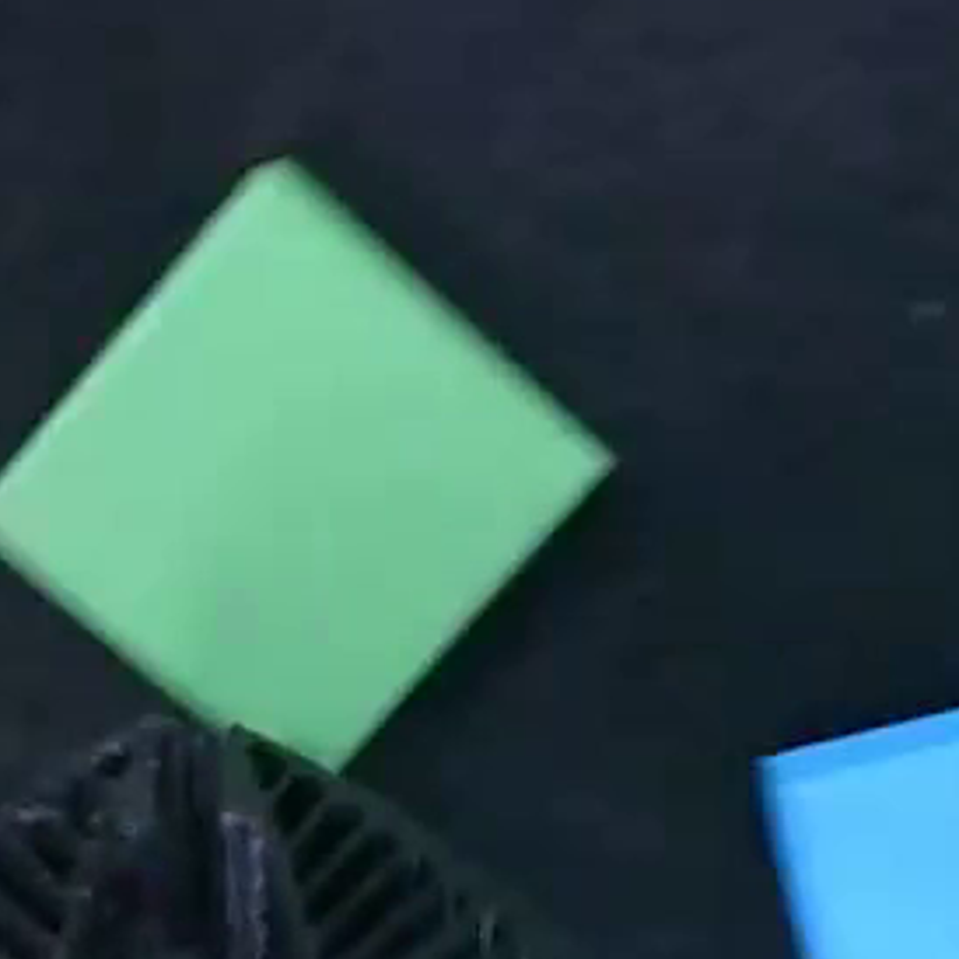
The green square doesn't move. Which way, right or left, does the blue triangle need to travel in the image to reach it? Format: JSON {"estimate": "left"}
Is the green square narrow enough for the robot's fingers, which open to 0.01m? Format: JSON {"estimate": false}
Toward the green square, does the blue triangle need to move up or down in the image? Format: JSON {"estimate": "up"}
